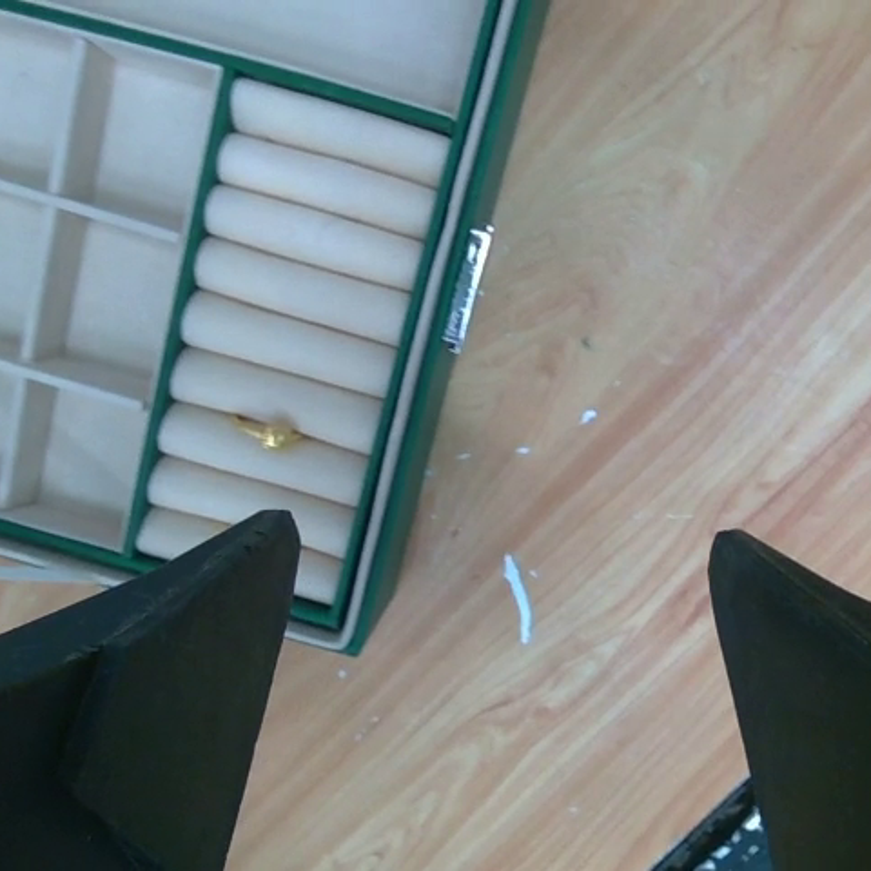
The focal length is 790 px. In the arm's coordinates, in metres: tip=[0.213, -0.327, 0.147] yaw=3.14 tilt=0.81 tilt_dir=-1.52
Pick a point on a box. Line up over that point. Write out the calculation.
Box: pixel (2, 391)
Where the gripper would land: (529, 470)
Error right in the picture: about -0.165 m
Error up in the picture: about 0.027 m
Picture right, in the arm's axes = (cos(yaw), sin(yaw)) = (cos(3.14), sin(3.14)) = (-1.000, 0.002)
Picture up, in the arm's axes = (-sin(yaw), cos(yaw)) = (-0.002, -1.000)
Move = error right * picture right + error up * picture up = -0.165 * (-1.000, 0.002) + 0.027 * (-0.002, -1.000) = (0.165, -0.027) m
New position = tip + move = (0.213, -0.327) + (0.165, -0.027) = (0.378, -0.354) m
Length of the move = sqrt(0.165^2 + (-0.027)^2) = 0.167 m
Lined up before the move (within 0.02 m)? 0.167 >= 0.02, so no
